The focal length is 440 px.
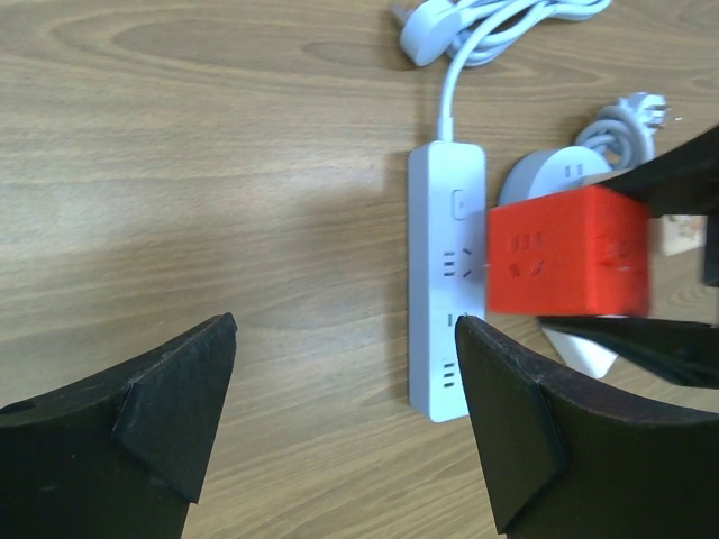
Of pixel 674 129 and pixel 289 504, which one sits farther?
pixel 674 129

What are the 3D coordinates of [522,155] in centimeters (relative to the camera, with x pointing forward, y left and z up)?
(33.0, -12.1, 9.1)

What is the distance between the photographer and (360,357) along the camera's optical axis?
0.908ft

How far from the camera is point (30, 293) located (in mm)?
197

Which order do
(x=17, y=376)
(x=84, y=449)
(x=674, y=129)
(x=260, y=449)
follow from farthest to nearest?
(x=674, y=129) > (x=260, y=449) > (x=17, y=376) > (x=84, y=449)

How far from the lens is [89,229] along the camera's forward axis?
0.205 meters

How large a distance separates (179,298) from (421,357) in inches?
5.75

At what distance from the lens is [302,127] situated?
0.820 feet

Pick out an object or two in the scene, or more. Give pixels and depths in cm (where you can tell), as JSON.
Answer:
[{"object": "coiled cord", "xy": [630, 119]}, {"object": "strip", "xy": [447, 303], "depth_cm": 27.0}, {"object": "cube", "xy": [567, 250], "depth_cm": 20.1}, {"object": "round white adapter", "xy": [561, 174], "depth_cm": 30.4}]

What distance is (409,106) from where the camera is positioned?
0.922ft

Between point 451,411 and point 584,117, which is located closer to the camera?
point 451,411

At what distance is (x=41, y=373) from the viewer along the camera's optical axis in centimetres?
20.0

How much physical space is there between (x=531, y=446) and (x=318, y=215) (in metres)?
0.194

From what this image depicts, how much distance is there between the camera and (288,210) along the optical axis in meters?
0.249

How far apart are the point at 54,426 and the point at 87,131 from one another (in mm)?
183

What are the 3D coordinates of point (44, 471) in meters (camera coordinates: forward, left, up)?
(0.063, 0.046, -0.028)

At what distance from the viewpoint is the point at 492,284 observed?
23.5cm

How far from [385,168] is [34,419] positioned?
9.34 inches
